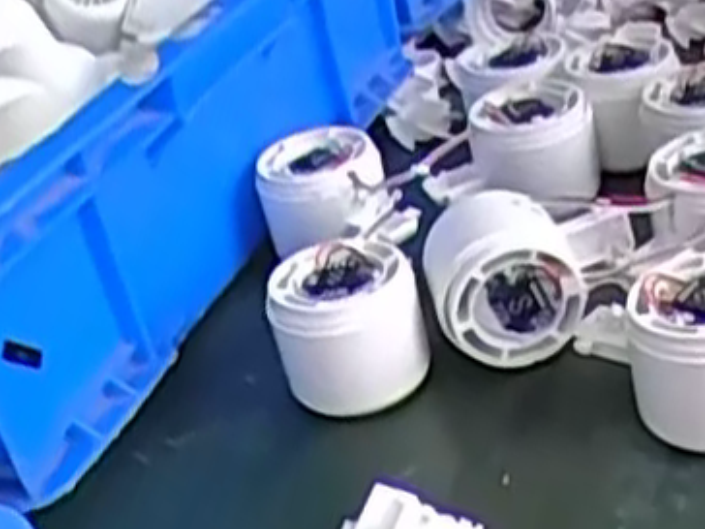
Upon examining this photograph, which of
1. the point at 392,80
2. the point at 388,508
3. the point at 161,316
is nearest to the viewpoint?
the point at 388,508

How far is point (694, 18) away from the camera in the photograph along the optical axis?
0.773 meters

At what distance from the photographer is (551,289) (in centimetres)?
51.9

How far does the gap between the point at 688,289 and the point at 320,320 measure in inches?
5.46

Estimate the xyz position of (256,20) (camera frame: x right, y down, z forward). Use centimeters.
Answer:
(-4.3, -11.1, 62.2)

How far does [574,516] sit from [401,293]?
4.40 inches

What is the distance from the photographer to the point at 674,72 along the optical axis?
2.035 ft

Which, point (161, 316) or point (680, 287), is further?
point (161, 316)

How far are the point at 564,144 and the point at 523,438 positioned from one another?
6.24 inches

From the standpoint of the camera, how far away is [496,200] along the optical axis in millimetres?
538

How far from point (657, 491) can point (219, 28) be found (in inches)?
10.91

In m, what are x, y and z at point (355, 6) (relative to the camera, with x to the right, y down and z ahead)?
(0.002, -0.137, 0.720)

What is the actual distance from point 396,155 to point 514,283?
0.686ft

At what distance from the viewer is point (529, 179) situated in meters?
0.619

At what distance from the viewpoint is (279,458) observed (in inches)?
20.36

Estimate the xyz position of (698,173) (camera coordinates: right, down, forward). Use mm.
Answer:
(138, -37, 529)

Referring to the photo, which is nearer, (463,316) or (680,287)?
(680,287)

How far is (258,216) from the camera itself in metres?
0.636

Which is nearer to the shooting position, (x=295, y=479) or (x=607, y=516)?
(x=607, y=516)

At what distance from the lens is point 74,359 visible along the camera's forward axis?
535mm

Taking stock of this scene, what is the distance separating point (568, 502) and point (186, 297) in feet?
0.679

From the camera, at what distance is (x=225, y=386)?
57.2 cm

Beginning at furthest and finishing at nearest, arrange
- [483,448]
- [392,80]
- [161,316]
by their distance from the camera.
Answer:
[392,80] > [161,316] > [483,448]
